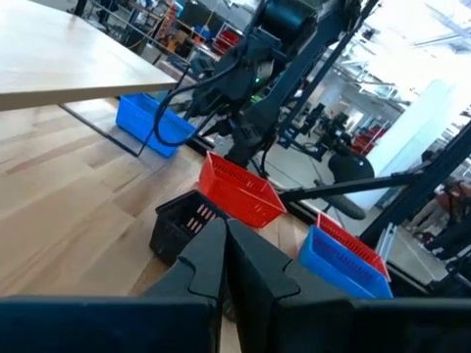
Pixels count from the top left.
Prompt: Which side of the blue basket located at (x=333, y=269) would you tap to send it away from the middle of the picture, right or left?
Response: left

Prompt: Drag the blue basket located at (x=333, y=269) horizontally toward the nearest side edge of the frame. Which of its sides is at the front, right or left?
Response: right

